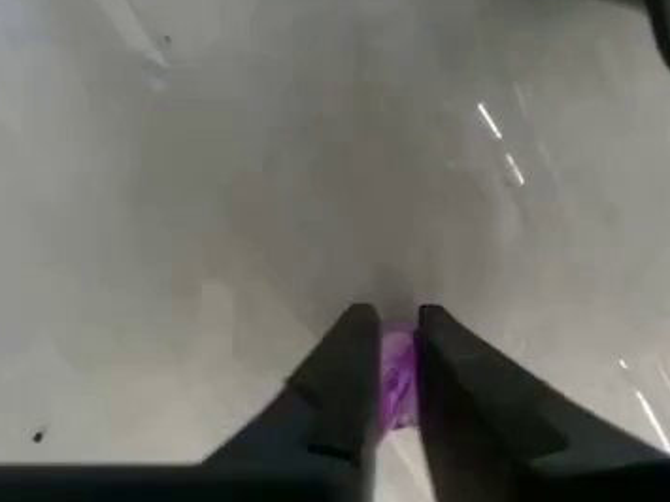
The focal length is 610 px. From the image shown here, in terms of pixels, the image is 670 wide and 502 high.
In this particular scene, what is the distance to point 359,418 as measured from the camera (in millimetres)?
68

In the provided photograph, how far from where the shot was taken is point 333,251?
108 millimetres

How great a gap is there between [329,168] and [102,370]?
5.5 cm

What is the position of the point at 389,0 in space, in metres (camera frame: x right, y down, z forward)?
(0.009, -0.041, 0.099)

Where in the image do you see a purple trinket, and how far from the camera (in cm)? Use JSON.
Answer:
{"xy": [397, 370], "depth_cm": 11.3}

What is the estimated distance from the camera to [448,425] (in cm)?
8.4

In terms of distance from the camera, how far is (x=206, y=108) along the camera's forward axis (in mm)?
103

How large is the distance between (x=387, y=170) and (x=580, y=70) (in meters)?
0.04

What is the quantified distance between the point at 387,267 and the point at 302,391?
0.04 meters

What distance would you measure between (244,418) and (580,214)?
0.234 ft

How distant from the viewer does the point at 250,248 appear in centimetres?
10.8

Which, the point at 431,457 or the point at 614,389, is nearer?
the point at 431,457

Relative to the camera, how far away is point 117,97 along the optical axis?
0.336ft

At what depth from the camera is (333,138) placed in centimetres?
10.4

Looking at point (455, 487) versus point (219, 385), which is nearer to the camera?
point (455, 487)

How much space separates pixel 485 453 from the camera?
71 millimetres

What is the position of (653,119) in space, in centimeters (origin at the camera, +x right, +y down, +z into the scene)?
(5.5, -2.3, 10.3)
